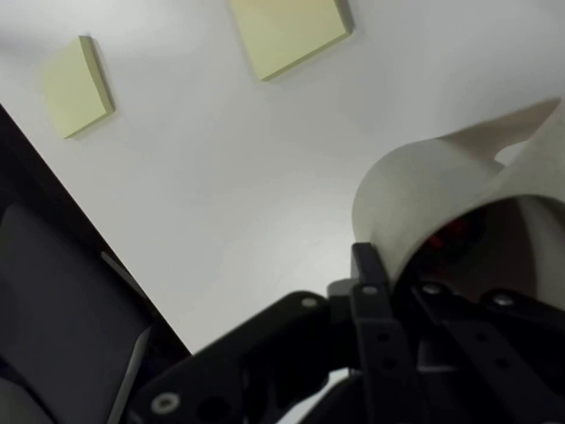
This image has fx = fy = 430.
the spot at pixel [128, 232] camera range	0.473 metres
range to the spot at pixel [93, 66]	0.426 metres
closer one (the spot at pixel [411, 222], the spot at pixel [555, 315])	the spot at pixel [555, 315]
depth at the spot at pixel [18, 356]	1.201 metres
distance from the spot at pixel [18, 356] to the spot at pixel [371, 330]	1.373 metres
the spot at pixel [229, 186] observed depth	0.387 metres
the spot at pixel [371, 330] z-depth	0.099 metres
